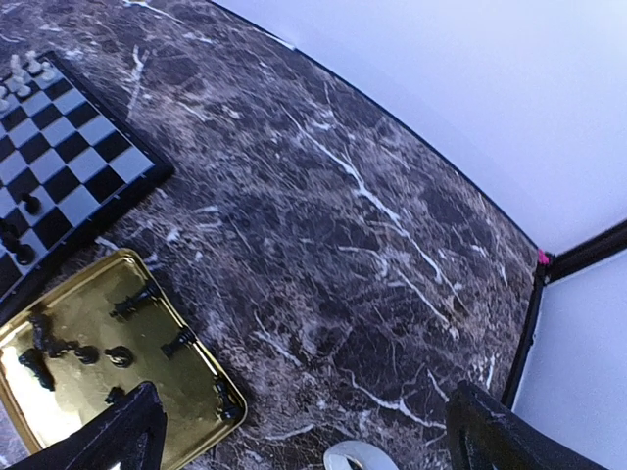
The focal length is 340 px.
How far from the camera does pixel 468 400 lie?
82mm

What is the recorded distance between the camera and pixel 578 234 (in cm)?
40.6

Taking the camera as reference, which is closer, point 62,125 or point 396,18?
point 62,125

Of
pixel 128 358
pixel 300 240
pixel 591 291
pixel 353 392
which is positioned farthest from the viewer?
pixel 591 291

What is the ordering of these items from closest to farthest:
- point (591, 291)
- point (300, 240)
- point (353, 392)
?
point (353, 392) → point (300, 240) → point (591, 291)

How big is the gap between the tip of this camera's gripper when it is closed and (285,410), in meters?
0.184

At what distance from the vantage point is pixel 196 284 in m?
0.275

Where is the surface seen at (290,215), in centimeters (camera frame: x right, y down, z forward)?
(-1.4, -2.0, 33.0)

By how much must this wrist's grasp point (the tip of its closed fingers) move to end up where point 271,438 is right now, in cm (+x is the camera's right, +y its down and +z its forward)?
(-2.7, 11.2, 14.5)

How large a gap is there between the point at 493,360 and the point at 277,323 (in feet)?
0.844

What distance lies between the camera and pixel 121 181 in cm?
27.4

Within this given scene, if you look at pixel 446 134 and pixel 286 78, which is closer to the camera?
pixel 286 78

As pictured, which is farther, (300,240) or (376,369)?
(300,240)

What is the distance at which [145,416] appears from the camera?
0.269 ft

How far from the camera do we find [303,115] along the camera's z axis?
1.297 ft

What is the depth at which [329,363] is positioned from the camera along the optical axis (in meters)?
0.280

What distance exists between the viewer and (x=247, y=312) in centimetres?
27.8

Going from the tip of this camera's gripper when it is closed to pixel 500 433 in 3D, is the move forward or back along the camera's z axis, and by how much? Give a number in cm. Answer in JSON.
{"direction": "back", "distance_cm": 3.0}

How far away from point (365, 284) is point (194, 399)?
0.191 metres

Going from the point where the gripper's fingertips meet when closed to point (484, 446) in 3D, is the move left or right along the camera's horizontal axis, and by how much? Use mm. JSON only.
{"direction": "right", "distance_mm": 50}

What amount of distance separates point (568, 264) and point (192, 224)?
54.6 cm

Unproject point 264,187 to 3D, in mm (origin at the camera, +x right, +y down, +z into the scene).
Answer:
(-41, -49, 335)

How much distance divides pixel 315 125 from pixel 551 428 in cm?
47.3

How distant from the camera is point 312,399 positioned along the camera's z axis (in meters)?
0.262

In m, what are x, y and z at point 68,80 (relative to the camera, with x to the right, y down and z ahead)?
(-0.280, -0.184, 0.300)

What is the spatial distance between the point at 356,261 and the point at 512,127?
289 millimetres

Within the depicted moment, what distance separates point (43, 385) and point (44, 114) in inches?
10.85
